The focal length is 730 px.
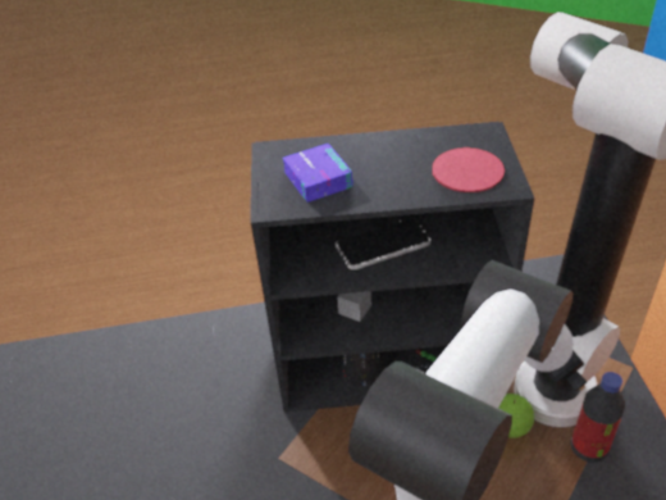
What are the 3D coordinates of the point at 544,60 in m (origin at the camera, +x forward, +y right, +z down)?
(1.251, 0.358, -0.319)

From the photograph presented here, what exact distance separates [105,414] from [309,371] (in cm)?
38.0

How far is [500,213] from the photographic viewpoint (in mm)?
1180

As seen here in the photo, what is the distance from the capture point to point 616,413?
111.7 centimetres

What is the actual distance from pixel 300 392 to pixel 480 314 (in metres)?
0.662

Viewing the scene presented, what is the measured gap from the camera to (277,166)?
1.106 metres

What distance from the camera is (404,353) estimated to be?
138.6 cm

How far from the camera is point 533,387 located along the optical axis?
1280 millimetres

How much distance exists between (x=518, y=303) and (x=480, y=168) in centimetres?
35.1

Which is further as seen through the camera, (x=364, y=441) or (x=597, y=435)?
(x=597, y=435)

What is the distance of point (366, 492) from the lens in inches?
46.71

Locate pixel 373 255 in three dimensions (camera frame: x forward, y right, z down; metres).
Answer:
(1.151, 0.063, 0.009)

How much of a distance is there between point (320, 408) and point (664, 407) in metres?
0.948

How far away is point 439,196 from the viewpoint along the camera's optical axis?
1.031 m

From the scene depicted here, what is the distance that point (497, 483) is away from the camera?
118.5 cm
